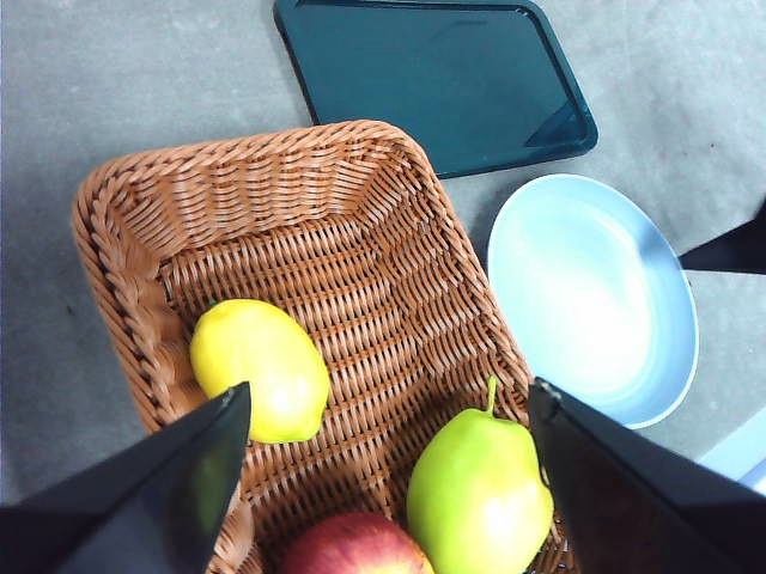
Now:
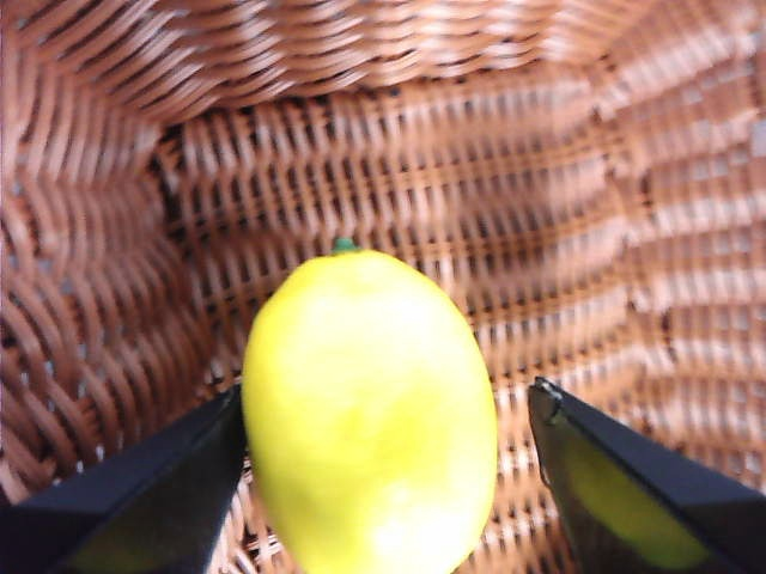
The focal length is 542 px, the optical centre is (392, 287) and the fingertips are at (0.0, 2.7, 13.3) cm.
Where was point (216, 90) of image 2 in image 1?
[185, 241]
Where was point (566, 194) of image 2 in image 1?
[358, 268]
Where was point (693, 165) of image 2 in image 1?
[405, 245]
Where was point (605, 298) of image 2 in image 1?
[389, 313]
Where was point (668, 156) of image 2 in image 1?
[395, 244]
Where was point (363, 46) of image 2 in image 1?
[250, 215]
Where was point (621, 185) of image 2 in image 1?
[382, 262]
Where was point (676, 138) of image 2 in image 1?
[395, 236]
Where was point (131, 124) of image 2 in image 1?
[150, 259]
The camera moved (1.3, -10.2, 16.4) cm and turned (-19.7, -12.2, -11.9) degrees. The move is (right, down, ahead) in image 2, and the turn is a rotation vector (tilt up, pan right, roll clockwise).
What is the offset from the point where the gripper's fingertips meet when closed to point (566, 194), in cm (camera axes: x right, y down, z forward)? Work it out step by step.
In image 1: (358, 268)
Lens distortion: small
Corrected for the turn = (358, 268) rotated by (19.7, 12.2, 11.9) degrees = (502, 76)
Disparity in y = 76 - 194 = -118 px
Pixels from centre = 76 - 287 = -211 px
Depth = (focal length * move down - pixels from centre * move ahead) / disparity = (542 * (-10.2) - (-211) * 16.4) / (-118) = (-5528.4 - (-3460.4)) / (-118) = -2068 / (-118) = 17.5 cm
Right of the camera = (x - centre x) * depth / focal length = (566 - 392) * 17.5 / 542 = 5.6 cm
Down from the camera = (y - centre y) * depth / focal length = (194 - 287) * 17.5 / 542 = -3.0 cm
From the fingertips = (right, down, depth) - fingertips = (5.6, -3.0, 17.5) - (0.0, 2.7, 13.3) = (5.6, -5.7, 4.2) cm
Between the fingers? no
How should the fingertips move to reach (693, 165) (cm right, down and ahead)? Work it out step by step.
In image 1: (405, 245)
Lens distortion: small
Corrected for the turn = (405, 245) rotated by (19.7, 12.2, 11.9) degrees = (561, 58)
Disparity in x = 561 - 693 = -132 px
Pixels from centre = 561 - 392 = 169 px
Depth = (focal length * move right - pixels from centre * move ahead) / disparity = (542 * 1.3 - 169 * 16.4) / (-132) = (704.6 - 2771.6) / (-132) = -2067 / (-132) = 15.7 cm
Right of the camera = (x - centre x) * depth / focal length = (693 - 392) * 15.7 / 542 = 8.7 cm
Down from the camera = (y - centre y) * depth / focal length = (165 - 287) * 15.7 / 542 = -3.5 cm
From the fingertips = (right, down, depth) - fingertips = (8.7, -3.5, 15.7) - (0.0, 2.7, 13.3) = (8.7, -6.2, 2.4) cm
Between the fingers? no
